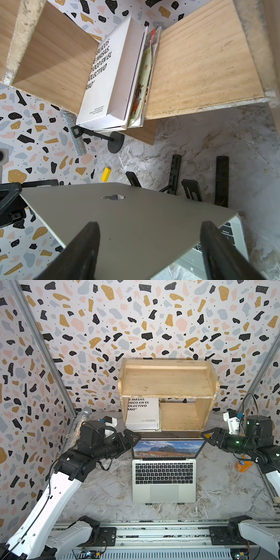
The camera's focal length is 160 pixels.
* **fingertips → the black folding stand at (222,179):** 33.9 cm.
